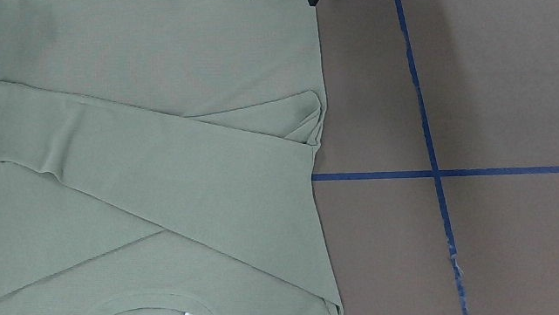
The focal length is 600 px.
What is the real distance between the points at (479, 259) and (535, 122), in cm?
23.7
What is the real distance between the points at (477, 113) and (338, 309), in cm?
37.0
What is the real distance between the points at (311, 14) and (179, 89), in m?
0.250
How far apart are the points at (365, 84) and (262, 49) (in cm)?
16.6
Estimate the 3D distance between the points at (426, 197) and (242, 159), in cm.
26.4
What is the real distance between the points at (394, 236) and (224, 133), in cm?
26.9
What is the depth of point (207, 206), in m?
0.813
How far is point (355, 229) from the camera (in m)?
0.817
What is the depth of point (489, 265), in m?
0.810
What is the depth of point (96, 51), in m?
0.915
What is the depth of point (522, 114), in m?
0.903
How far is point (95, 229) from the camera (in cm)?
80.0
